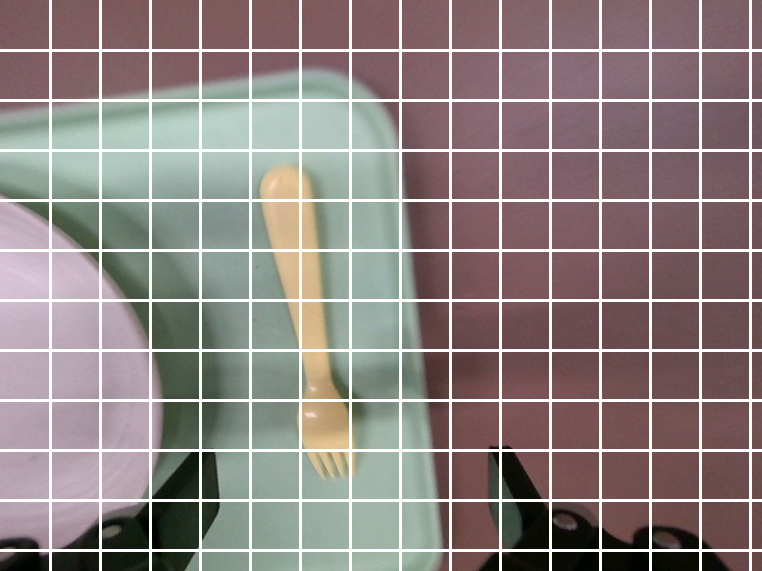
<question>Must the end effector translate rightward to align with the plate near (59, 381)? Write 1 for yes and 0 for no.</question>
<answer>0</answer>
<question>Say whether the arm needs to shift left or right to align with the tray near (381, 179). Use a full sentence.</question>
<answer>To line up with the tray near (381, 179), the gripper must shift right.</answer>
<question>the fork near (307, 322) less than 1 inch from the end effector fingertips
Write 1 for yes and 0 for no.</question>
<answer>0</answer>
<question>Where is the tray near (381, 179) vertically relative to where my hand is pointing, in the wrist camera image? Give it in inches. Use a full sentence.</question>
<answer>Aligning the fingers with the tray near (381, 179), as seen in the wrist camera, takes a vertical move of 4.0 inches up.</answer>
